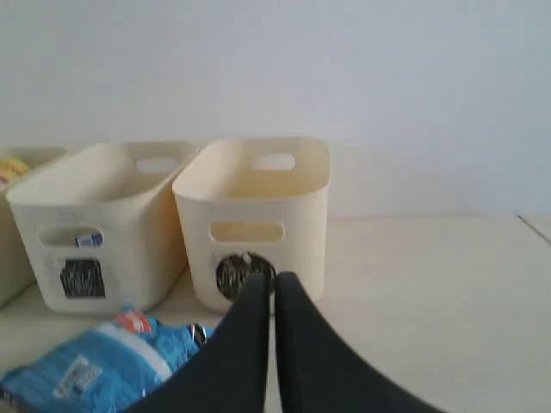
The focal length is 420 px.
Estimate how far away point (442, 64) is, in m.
0.599
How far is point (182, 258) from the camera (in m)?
0.567
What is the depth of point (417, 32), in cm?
58.4
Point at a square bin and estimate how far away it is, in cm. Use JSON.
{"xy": [15, 271], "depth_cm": 54.9}
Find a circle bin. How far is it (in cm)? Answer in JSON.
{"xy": [264, 230], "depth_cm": 50.0}
